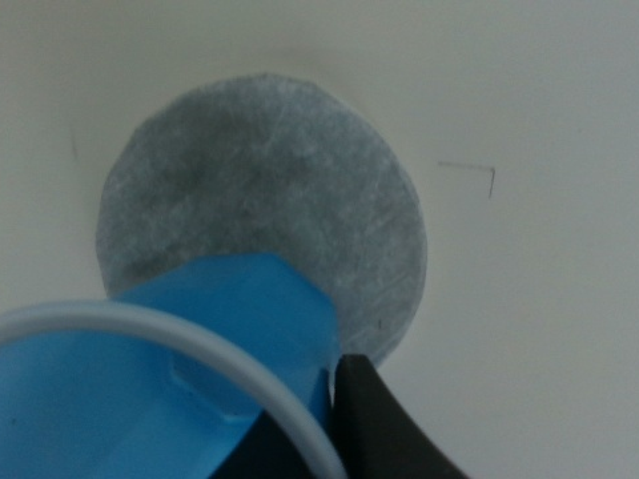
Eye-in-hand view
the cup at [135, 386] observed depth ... 0.142 metres
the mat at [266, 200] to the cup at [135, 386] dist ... 0.054 metres
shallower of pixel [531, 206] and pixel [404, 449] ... Pixel [404, 449]
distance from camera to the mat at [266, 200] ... 0.146 metres
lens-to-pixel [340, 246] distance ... 0.151 metres
